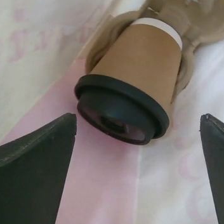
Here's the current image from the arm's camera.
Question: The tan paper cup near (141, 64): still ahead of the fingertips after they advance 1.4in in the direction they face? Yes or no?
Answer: yes

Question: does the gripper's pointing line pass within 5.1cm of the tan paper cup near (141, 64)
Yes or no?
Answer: yes

